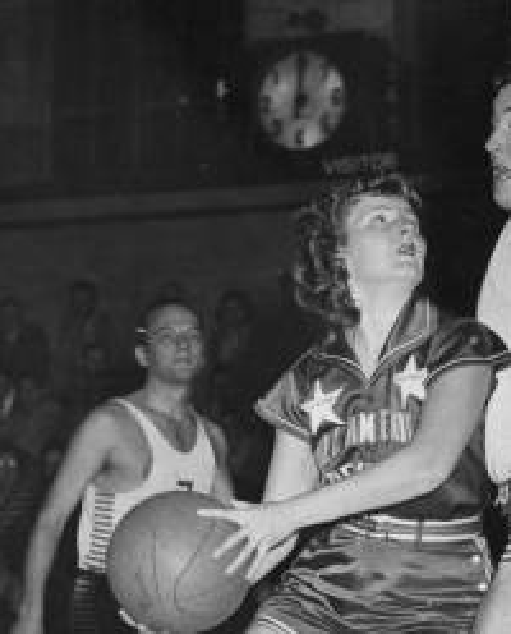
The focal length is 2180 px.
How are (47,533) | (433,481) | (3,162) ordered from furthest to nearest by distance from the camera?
(3,162), (47,533), (433,481)

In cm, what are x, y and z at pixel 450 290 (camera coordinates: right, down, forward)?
(121, -17, 1350)

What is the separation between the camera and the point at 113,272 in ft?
57.1

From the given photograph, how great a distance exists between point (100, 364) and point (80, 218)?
2.86 metres

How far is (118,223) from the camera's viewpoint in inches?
691

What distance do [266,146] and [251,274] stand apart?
3.24 feet

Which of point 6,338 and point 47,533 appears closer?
point 47,533

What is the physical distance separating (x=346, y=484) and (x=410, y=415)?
0.88 feet

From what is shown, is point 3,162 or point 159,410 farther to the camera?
point 3,162

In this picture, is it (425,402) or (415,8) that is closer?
(425,402)

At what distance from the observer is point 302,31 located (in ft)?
55.5

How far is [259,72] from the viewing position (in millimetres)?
16628

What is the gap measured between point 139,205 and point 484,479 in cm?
1324

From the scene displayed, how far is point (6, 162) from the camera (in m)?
18.5

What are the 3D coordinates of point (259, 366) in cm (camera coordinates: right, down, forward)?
(3, 34, 1508)

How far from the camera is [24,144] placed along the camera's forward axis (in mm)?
18545

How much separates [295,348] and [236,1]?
377 cm

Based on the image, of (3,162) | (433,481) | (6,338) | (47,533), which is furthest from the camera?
(3,162)

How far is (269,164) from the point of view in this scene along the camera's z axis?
1680 centimetres

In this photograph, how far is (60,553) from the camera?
13.1 metres

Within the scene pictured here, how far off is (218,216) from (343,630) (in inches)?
514

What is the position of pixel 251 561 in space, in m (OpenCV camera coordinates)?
(-0.01, 0.46, 4.08)

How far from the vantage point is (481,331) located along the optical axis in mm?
4207
